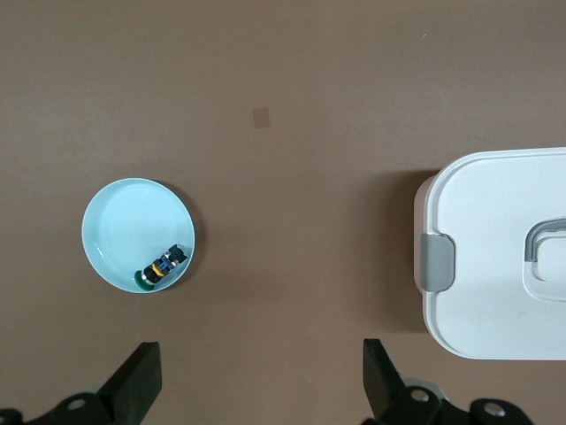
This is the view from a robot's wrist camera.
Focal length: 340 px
Check the distance from my fingertips to the white lid at (496, 204).
a. 17.9 cm
b. 31.8 cm
b.
